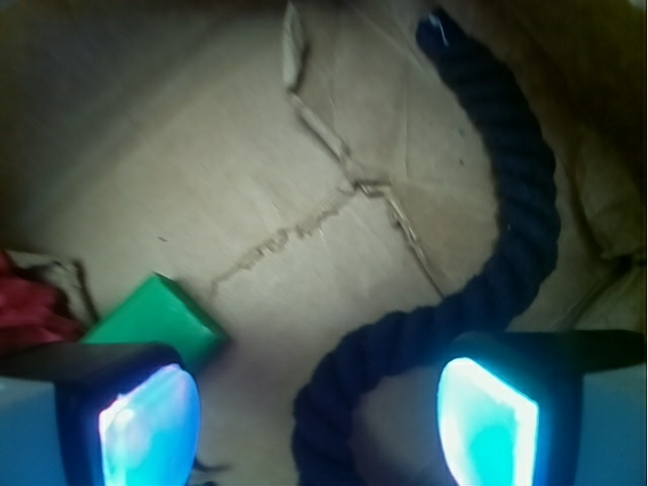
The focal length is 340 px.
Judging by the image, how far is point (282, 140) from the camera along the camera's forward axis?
0.123 metres

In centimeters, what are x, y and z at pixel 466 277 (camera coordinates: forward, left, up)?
(11.5, -5.5, -1.0)

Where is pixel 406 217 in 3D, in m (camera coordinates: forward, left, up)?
(0.119, -0.035, 0.011)

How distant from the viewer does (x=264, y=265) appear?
0.117 meters

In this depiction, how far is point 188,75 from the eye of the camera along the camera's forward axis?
12.7cm

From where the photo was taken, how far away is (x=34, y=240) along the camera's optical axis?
0.394ft

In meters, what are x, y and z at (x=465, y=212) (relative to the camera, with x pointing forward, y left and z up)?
(0.119, -0.057, 0.013)

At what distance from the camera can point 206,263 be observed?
0.118 meters

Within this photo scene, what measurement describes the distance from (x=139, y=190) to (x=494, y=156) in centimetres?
13.2

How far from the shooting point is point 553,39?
10.3 centimetres

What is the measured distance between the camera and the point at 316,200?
0.394 feet

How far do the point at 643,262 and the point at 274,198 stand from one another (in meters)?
0.125

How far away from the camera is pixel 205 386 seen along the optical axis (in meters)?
0.111

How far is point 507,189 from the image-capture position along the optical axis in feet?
0.375

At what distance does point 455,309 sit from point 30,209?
0.157 m

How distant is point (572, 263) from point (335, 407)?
98mm

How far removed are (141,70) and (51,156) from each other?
0.047 m

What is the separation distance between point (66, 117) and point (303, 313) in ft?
0.374
